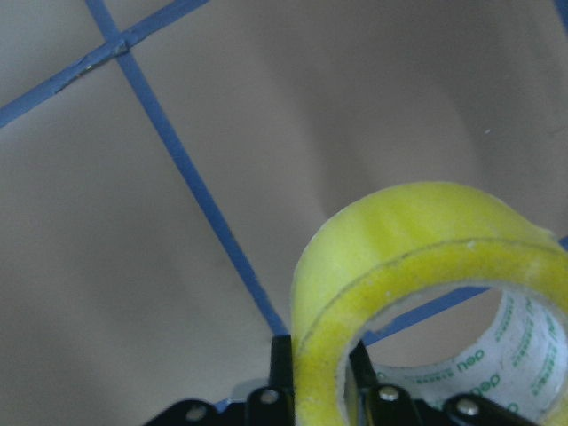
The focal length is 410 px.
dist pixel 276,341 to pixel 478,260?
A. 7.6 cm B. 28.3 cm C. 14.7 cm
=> A. 7.6 cm
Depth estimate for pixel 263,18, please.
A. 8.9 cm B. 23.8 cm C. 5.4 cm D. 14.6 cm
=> B. 23.8 cm
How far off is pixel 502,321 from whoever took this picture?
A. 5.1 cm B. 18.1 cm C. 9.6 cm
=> B. 18.1 cm
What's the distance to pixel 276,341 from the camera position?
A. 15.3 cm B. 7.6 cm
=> A. 15.3 cm
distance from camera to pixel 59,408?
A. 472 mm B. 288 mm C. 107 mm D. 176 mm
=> B. 288 mm
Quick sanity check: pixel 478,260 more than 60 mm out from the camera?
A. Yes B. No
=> A. Yes
